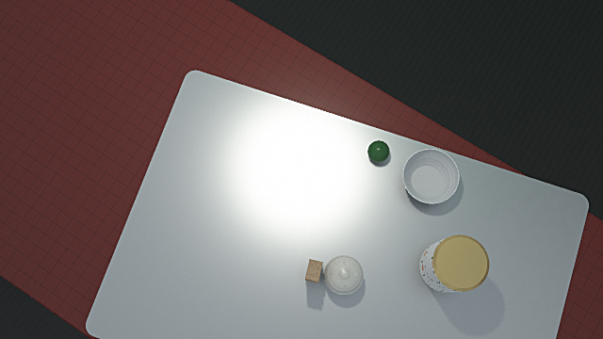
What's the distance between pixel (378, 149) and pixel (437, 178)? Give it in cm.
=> 10.5 centimetres
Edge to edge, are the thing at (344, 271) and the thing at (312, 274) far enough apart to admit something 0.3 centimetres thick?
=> yes
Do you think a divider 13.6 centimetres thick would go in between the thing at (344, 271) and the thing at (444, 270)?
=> no
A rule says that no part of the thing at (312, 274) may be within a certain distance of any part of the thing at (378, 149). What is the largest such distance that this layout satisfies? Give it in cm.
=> 17.3 centimetres
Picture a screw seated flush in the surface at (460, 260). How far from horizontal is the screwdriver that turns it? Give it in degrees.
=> 90°
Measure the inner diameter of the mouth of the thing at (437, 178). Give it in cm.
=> 8.0 centimetres
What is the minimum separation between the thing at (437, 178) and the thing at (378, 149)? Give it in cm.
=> 3.0 centimetres
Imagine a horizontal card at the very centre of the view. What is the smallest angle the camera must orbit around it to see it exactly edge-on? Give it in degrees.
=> 78°
